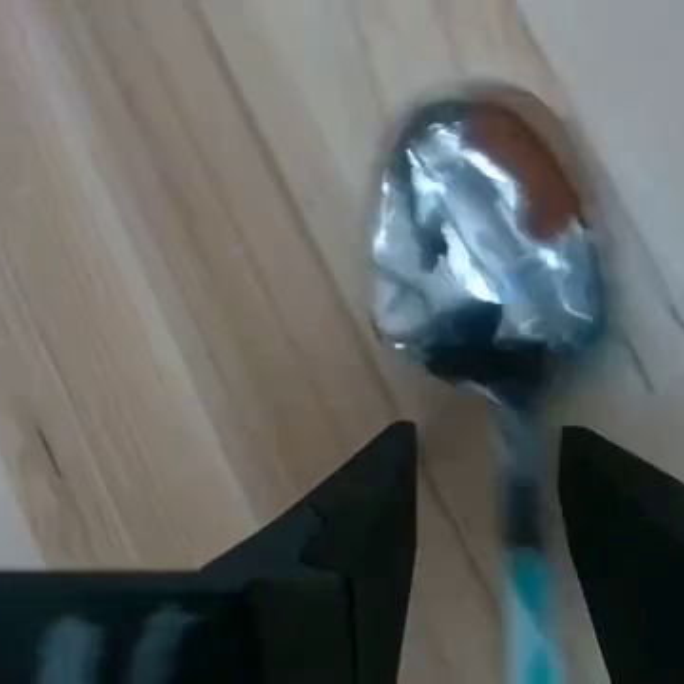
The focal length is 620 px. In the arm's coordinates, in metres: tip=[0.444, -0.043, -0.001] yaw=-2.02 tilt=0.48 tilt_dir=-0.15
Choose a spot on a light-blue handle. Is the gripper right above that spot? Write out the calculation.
Light-blue handle: pixel (531, 618)
Spot straight below the gripper: (492, 450)
Offset right in the image ≈ 0.006 m
Offset up in the image ≈ -0.028 m
Image right, in the arm's axes = (cos(yaw), sin(yaw)) = (cos(-2.02), sin(-2.02)) = (-0.434, -0.901)
Image up, in the arm's axes = (-sin(yaw), cos(yaw)) = (0.901, -0.434)
Move = offset right * image right + offset up * image up = 0.006 * (-0.434, -0.901) + (-0.028) * (0.901, -0.434) = (-0.028, 0.007) m
Target = tip + move = (0.444, -0.043) + (-0.028, 0.007) = (0.416, -0.036) m
Distance to move = sqrt((-0.028)^2 + 0.007^2) = 0.029 m
Lined up (within 0.02 m)? 0.029 >= 0.02, so no
